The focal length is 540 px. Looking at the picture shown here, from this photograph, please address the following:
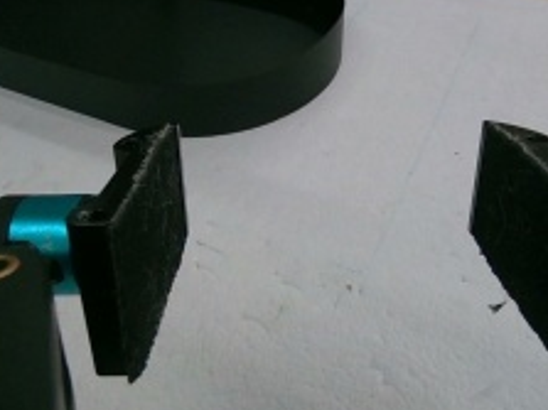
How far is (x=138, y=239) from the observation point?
0.283 ft

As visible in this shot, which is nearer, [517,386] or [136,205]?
[136,205]

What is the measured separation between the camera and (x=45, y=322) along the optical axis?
0.209 feet

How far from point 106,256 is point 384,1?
12.42 inches

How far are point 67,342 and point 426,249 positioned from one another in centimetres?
13.2

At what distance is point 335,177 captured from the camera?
0.231 m

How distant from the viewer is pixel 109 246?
0.248 feet

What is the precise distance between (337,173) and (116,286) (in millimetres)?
166

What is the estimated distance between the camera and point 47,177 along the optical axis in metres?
0.241

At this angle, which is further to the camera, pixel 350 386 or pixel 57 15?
pixel 57 15

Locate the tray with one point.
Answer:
(124, 13)

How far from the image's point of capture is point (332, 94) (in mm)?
274

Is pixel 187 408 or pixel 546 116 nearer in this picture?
pixel 187 408

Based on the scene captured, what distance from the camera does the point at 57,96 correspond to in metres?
0.273

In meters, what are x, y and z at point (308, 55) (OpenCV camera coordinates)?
(0.016, -0.071, 0.249)

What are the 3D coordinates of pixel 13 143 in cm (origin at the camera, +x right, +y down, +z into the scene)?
(-12.6, -3.0, 26.0)

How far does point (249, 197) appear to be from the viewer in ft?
0.742

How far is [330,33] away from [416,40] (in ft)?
0.246
